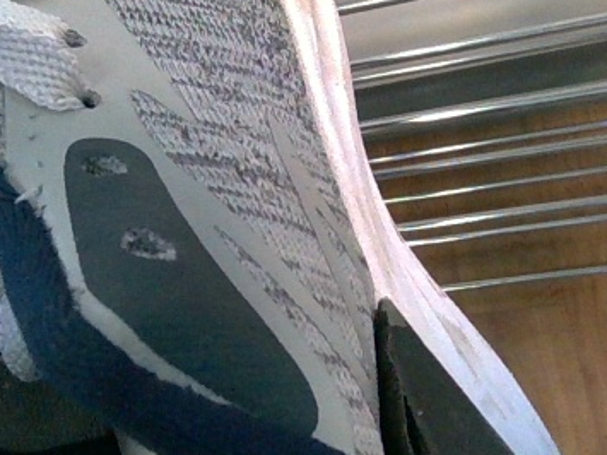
Input: How far into the scene is point (36, 190), counting from the camera?
Output: 2.7 inches
Input: how far away is point (276, 130) from the camera in this shot
Output: 3.7 inches
Input: how far is it point (36, 190) to point (276, 130)
Output: 1.4 inches
Input: Give me the range from the camera to point (4, 224).
Output: 2.6 inches
Input: Camera distance of point (329, 385)?
Output: 2.9 inches
Input: Estimate the distance between the camera and point (57, 69).
Output: 3.0 inches
